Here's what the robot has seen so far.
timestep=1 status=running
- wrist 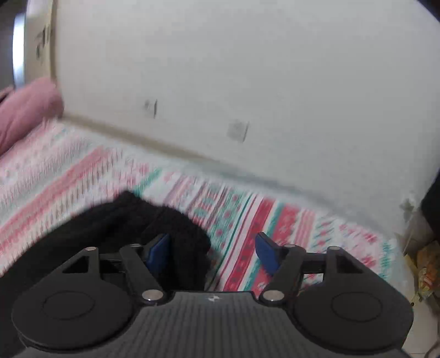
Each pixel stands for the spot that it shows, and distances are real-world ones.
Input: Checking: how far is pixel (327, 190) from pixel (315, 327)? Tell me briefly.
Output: Roughly 110.5 centimeters in a straight line.
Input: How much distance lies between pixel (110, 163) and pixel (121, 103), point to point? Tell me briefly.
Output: About 109.2 centimeters apart.
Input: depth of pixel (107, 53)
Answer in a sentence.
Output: It's roughly 98.3 centimeters from the lens.
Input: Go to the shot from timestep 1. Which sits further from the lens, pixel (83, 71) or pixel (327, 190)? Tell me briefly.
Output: Pixel (83, 71), by depth.
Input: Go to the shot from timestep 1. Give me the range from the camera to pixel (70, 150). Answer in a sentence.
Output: I'd estimate 35.1 centimeters.
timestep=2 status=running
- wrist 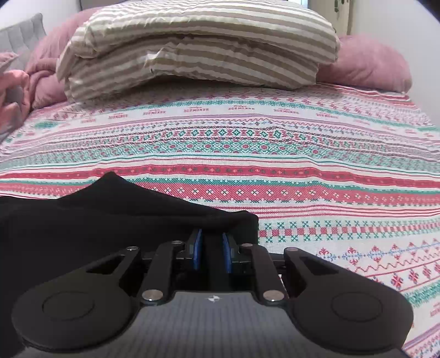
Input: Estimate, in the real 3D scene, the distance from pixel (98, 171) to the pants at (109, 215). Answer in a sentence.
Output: It comes to 10.6 centimeters.
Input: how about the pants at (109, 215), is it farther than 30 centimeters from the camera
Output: Nope.
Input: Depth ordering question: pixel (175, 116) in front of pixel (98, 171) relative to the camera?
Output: Nope.
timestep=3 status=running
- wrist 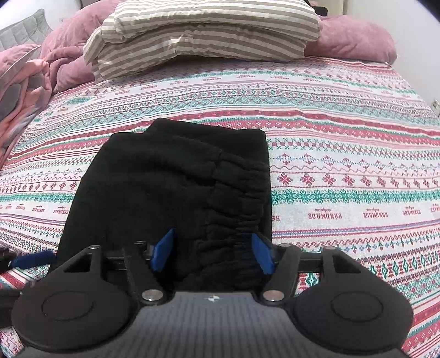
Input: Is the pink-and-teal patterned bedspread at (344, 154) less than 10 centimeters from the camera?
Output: Nope.
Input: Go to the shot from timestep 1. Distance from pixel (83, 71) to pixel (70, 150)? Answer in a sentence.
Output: My estimate is 131.5 centimeters.
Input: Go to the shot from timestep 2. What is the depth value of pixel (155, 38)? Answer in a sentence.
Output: It's roughly 26.7 centimeters from the lens.
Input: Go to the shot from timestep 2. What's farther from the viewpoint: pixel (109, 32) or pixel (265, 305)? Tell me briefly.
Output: Looks like pixel (109, 32).
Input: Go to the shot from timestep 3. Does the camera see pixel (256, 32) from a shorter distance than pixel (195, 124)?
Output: Nope.
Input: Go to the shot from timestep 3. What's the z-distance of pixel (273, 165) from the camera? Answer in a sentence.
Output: It's 24.0 centimeters away.
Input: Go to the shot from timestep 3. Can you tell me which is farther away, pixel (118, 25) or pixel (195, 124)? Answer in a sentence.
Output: Pixel (118, 25), it's more distant.
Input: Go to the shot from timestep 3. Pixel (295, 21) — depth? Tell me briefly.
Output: Somewhere near 30.2 centimeters.
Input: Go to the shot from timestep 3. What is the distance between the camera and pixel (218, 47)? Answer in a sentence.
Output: Its depth is about 37.4 centimeters.
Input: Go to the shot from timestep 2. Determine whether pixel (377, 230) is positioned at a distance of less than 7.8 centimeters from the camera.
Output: Nope.
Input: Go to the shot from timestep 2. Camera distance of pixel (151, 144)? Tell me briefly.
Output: 25.2 centimeters.
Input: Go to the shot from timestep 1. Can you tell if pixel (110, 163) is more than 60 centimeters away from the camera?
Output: Nope.
